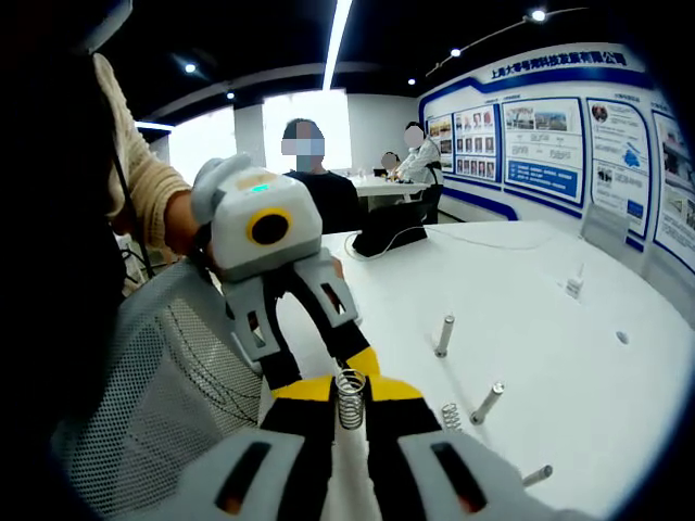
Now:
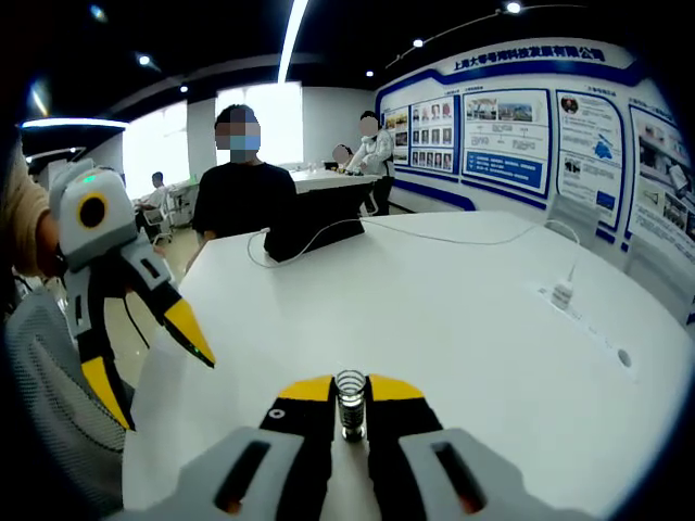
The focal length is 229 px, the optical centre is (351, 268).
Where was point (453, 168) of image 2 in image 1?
[496, 177]
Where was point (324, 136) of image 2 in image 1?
[371, 142]
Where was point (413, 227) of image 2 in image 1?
[467, 234]
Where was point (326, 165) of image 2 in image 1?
[375, 172]
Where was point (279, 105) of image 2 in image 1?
[326, 112]
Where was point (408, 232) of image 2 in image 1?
[461, 239]
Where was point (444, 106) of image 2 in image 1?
[485, 115]
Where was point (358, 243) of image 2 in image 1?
[423, 246]
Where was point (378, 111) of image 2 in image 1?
[422, 118]
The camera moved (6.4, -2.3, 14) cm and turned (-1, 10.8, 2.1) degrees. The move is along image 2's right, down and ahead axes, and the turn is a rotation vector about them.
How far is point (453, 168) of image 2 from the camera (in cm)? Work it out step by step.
Match in image 1: (496, 177)
Lens distortion: too large to triangulate
Depth by eye ≈ 247.8 cm
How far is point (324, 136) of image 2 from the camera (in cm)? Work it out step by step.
Match in image 1: (371, 142)
Lens distortion: too large to triangulate
Depth by eye ≈ 394.2 cm
